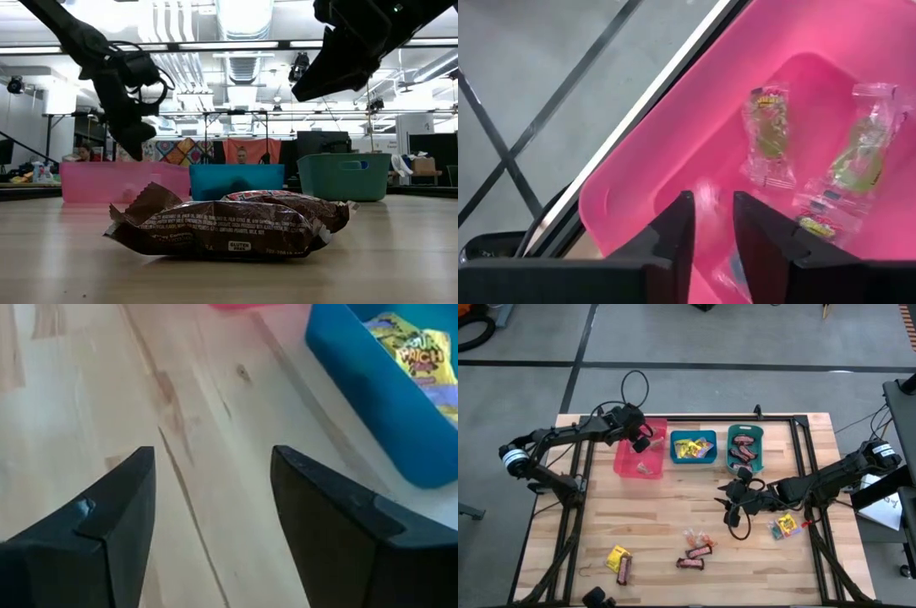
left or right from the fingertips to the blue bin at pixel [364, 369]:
right
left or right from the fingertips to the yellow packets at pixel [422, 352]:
right
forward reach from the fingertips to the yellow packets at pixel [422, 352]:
18.3 centimetres
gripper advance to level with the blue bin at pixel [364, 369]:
17.3 centimetres
